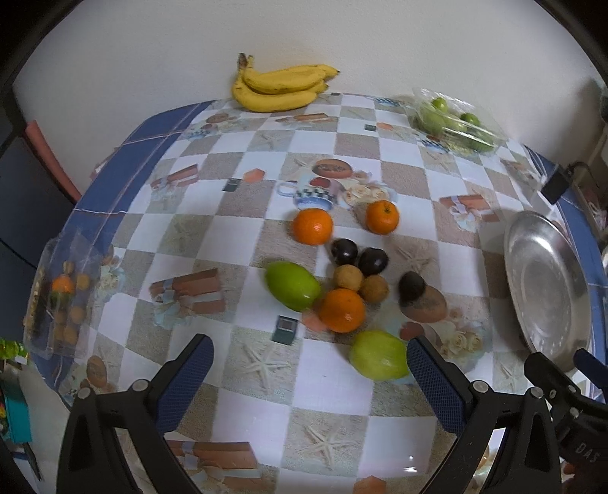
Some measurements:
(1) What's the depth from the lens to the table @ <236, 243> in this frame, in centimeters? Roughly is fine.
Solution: 25
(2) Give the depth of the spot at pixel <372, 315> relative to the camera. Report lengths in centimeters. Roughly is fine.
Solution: 21
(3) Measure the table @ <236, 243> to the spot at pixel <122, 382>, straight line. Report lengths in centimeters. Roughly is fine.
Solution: 22
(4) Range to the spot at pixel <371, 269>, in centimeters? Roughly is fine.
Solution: 21
